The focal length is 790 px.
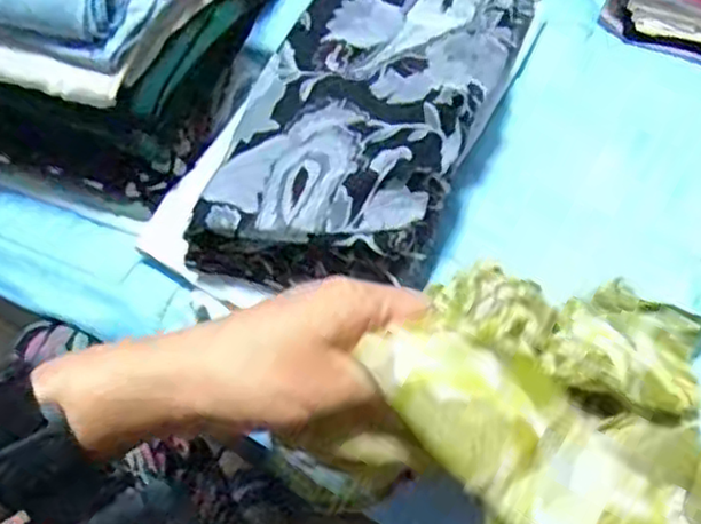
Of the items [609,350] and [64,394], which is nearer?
[64,394]

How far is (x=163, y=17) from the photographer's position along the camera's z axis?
55.4cm

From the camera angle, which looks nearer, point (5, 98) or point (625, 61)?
point (5, 98)

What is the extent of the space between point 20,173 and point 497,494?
476mm

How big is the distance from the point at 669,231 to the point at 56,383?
456 mm

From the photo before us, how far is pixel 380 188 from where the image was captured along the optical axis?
507 millimetres

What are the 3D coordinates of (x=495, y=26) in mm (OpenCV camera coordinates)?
(113, -183, 616)

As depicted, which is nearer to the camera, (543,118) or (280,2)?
(543,118)

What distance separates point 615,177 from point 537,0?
0.193 m

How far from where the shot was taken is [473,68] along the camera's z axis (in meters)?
0.582

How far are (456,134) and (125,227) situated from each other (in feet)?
0.860

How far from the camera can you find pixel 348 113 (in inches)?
21.46

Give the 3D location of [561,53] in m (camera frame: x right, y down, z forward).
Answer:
(0.179, -0.176, 0.667)

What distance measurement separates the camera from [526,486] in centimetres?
31.7

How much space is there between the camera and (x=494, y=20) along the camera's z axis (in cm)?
61.8

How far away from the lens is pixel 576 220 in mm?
597

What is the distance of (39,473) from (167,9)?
1.161 feet

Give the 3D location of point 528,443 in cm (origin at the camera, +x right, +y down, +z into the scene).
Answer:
(7.5, 7.6, 32.5)

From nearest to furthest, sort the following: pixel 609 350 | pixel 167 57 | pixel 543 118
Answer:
1. pixel 609 350
2. pixel 167 57
3. pixel 543 118

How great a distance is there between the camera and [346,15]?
0.619 metres

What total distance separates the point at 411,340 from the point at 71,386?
139 millimetres

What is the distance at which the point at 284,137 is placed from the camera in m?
0.543

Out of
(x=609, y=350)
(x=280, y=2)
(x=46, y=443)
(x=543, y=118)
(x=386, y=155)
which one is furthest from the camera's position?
(x=280, y=2)
